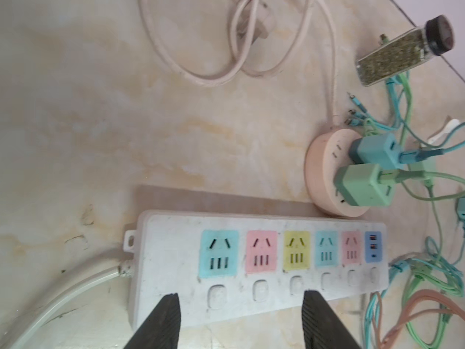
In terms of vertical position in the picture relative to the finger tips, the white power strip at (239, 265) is further up.
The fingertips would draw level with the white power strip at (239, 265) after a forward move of 8.9 cm.
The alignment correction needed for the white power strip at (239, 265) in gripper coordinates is 0.2 cm to the right and 7.5 cm down.
